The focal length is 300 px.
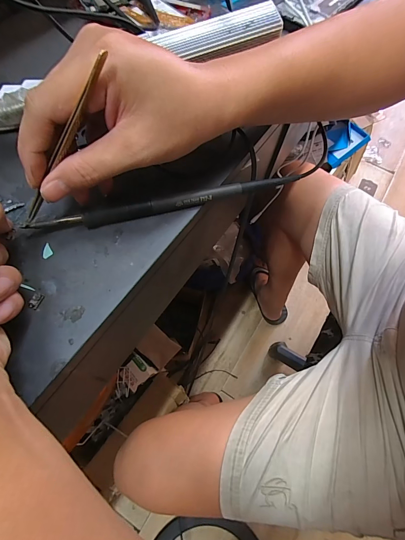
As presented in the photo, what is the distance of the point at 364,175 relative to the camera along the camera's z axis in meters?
1.295

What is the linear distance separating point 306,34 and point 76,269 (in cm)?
26.4

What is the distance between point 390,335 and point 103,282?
0.355m

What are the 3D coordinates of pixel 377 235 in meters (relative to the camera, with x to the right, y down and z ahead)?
(0.288, -0.056, 0.487)

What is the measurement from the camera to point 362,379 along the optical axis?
395 mm

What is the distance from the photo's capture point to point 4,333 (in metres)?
0.180

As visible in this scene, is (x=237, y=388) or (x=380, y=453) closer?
(x=380, y=453)

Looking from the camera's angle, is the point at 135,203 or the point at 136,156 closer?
the point at 136,156

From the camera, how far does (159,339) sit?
675 mm

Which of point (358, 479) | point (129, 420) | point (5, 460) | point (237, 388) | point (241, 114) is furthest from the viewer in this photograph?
point (237, 388)

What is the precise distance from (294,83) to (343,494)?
0.421m

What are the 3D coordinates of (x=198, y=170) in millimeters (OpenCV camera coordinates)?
(-3, -91, 272)

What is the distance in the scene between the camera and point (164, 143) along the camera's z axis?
0.193 m

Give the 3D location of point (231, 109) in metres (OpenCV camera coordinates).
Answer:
(0.021, -0.115, 0.213)

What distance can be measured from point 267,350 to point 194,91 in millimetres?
904

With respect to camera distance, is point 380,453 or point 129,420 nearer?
point 380,453

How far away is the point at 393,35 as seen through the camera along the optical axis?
0.253 m

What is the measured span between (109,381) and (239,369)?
0.403 m

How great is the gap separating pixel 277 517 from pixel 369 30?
0.512 metres

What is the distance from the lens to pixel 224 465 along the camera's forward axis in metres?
0.367

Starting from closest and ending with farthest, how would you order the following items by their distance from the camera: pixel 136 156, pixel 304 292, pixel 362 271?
pixel 136 156
pixel 362 271
pixel 304 292

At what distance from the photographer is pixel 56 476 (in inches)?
5.55

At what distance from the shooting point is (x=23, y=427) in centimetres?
14.5
